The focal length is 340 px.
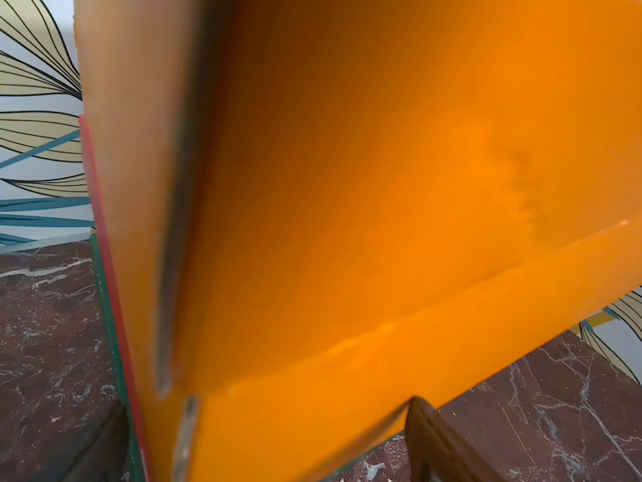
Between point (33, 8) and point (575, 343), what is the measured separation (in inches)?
33.85

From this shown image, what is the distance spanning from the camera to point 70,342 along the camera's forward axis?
0.34 metres

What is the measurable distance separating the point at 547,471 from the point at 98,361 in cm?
50.3

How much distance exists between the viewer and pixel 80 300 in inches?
14.71

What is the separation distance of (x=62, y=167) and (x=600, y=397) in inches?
31.38

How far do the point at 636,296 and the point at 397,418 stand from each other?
69.7 cm

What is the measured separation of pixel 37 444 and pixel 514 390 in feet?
1.80

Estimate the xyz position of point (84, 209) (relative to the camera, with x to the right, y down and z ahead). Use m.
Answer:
(-0.357, -0.043, 0.454)

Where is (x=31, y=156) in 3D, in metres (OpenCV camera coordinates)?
(-0.373, -0.101, 0.373)

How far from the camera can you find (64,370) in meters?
0.32

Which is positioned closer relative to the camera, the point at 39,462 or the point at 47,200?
the point at 39,462

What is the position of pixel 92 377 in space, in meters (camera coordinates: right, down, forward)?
(-0.236, 0.132, 0.321)

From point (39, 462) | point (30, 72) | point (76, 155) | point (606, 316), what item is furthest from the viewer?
point (606, 316)

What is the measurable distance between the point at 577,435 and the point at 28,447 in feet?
1.98

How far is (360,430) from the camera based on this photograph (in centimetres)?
10.5

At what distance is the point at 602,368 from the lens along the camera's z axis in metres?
0.60

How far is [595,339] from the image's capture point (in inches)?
27.06

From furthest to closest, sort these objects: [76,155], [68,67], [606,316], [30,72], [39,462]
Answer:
[606,316] → [76,155] → [68,67] → [30,72] → [39,462]

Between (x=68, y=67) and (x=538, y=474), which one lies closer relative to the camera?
(x=68, y=67)

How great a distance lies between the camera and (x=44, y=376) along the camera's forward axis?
305mm

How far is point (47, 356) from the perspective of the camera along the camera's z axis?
31.7cm

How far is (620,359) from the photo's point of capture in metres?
0.67

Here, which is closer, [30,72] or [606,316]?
[30,72]
